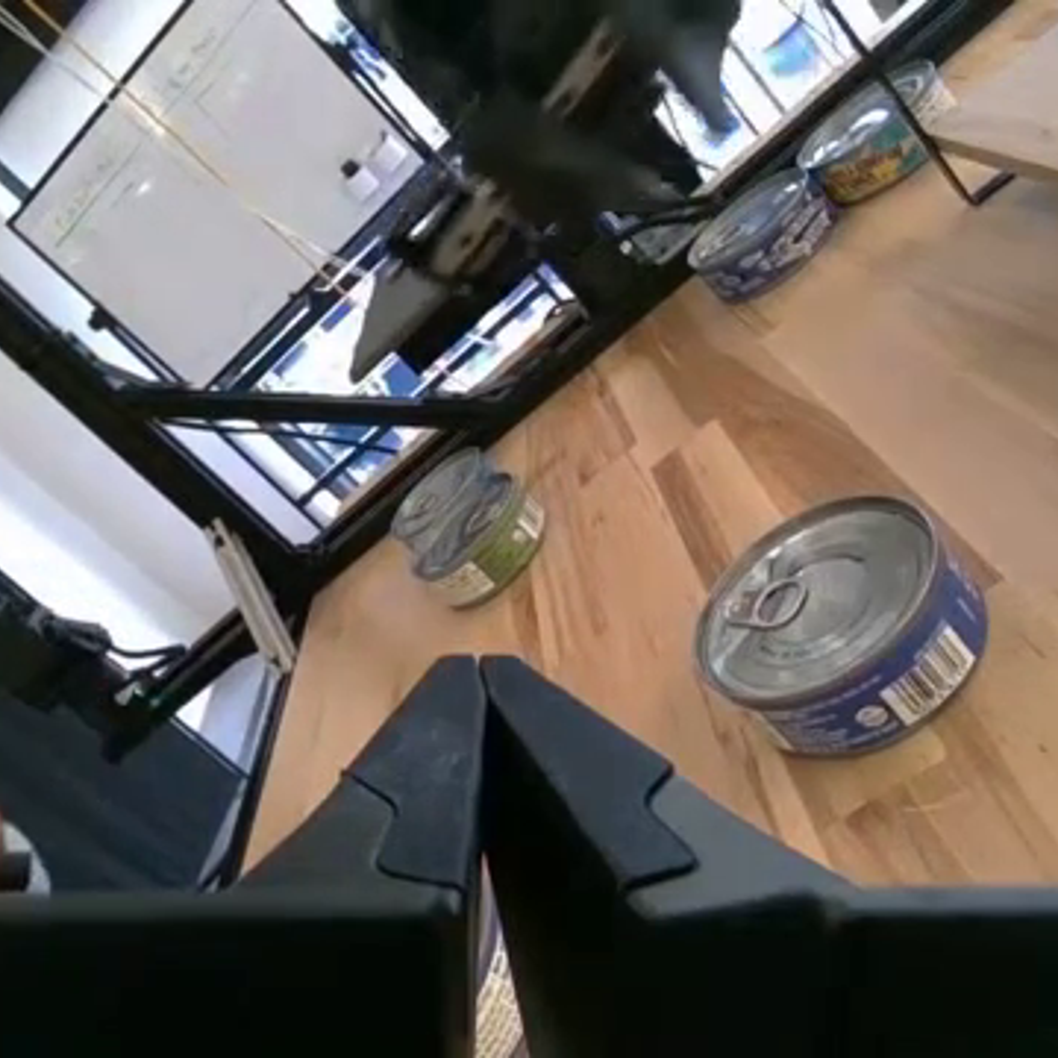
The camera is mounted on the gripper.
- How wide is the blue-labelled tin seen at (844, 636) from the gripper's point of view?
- 0.080 m
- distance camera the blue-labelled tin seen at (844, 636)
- 0.286 m
